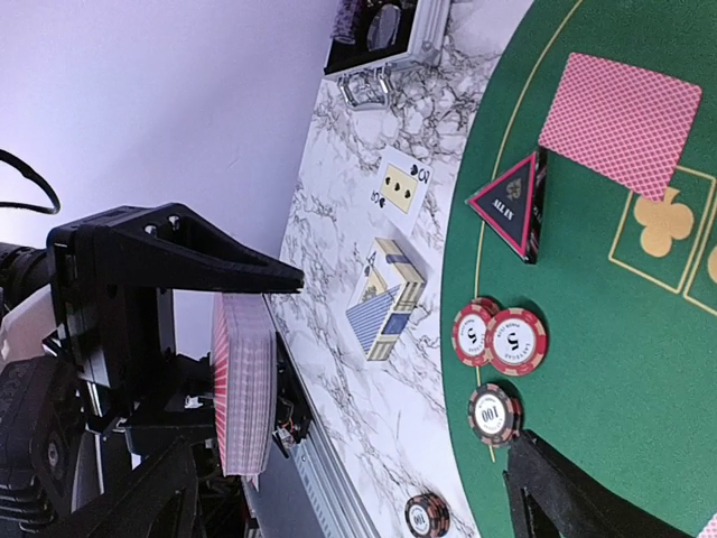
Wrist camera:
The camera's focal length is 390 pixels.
To spot the red-backed card at <621, 118> near the beginning of an edge-to-edge sweep of the photo, should the sweep begin at the right or left edge? right
Would a gripper entering from the left border of the photo reach the red-backed card at <621, 118> sooner than one entering from the right border? no
